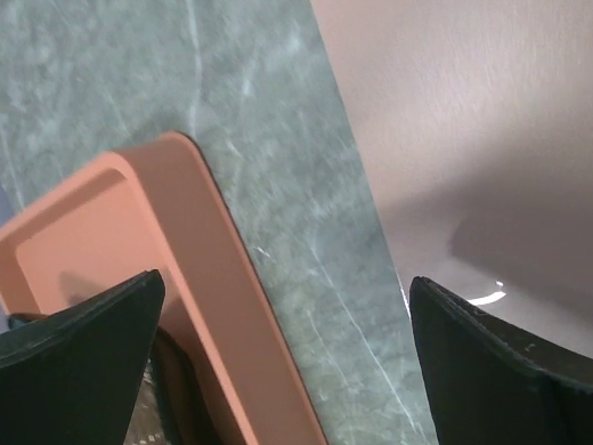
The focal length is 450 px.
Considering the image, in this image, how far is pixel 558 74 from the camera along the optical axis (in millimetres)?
131

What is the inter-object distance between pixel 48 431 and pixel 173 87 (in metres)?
0.179

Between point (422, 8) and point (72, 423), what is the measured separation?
0.155m

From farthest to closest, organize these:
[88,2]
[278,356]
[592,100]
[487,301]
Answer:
1. [88,2]
2. [278,356]
3. [487,301]
4. [592,100]

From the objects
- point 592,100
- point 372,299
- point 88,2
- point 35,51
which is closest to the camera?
point 592,100

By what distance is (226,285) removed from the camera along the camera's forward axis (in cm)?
21.4

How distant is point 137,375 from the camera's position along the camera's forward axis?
12.9 centimetres

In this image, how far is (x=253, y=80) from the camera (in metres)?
0.197

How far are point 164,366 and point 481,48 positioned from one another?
7.31 inches

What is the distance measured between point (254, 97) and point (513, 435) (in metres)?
0.164

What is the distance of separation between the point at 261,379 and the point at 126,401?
10.0cm

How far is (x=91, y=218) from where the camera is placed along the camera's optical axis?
10.75 inches

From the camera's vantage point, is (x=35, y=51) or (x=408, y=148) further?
(x=35, y=51)

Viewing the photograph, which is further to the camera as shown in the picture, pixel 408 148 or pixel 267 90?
pixel 267 90

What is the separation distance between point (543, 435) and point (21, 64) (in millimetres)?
359

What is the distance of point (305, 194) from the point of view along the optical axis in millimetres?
196

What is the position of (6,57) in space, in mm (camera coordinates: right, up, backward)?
(-205, 116, -316)

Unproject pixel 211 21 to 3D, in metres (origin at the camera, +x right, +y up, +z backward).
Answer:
(-0.038, 0.090, -0.202)

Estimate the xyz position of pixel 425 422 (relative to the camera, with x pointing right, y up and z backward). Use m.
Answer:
(0.056, -0.087, -0.190)

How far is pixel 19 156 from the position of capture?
34.4cm

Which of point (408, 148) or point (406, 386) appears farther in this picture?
point (406, 386)

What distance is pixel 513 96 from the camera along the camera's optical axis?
0.458ft

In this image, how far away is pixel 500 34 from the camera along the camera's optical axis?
13.7cm
